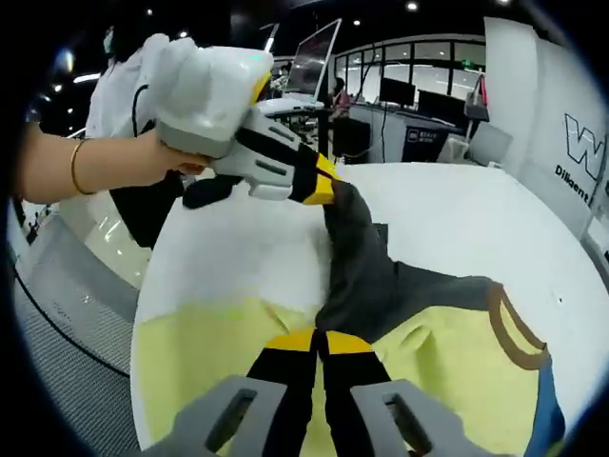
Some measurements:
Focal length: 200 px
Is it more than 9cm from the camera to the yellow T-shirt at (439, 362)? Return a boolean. true
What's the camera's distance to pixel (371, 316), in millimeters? Somewhere near 159mm.
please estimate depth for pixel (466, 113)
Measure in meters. About 1.413m from the camera.
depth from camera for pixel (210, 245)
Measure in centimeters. Approximately 23.7cm.
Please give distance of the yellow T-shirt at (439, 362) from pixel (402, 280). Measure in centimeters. roughly 9.1cm
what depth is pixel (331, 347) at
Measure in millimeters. Looks like 84mm.
